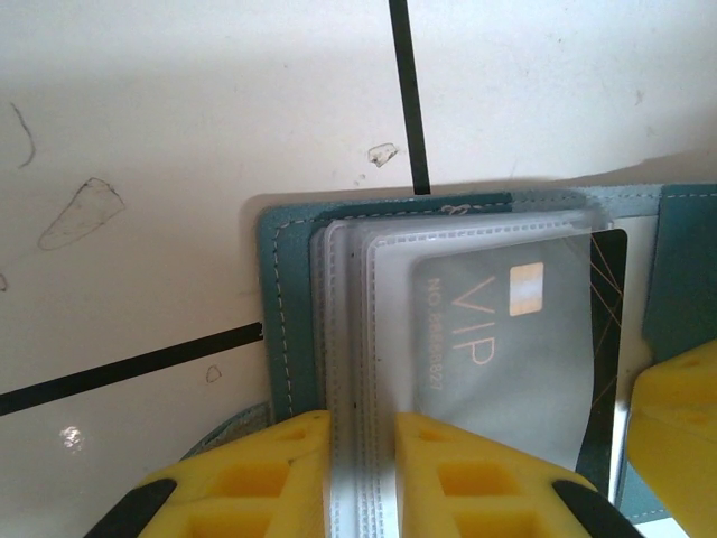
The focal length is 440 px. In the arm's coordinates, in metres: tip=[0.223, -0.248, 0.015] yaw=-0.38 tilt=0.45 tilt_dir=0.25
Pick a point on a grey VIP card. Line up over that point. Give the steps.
Grey VIP card: pixel (504, 336)
Where the gripper would land: (363, 433)
Error right in the picture: about 0.031 m
Error up in the picture: about 0.019 m
Picture right, in the arm's axes = (cos(yaw), sin(yaw)) = (cos(-0.38), sin(-0.38)) = (0.929, -0.371)
Picture up, in the arm's axes = (-sin(yaw), cos(yaw)) = (0.371, 0.929)
Move = error right * picture right + error up * picture up = 0.031 * (0.929, -0.371) + 0.019 * (0.371, 0.929) = (0.036, 0.006) m
Target = tip + move = (0.223, -0.248) + (0.036, 0.006) = (0.259, -0.242) m
Length of the move = sqrt(0.036^2 + 0.006^2) = 0.036 m
Lined up to begin with (within 0.02 m)? 0.036 >= 0.02, so no
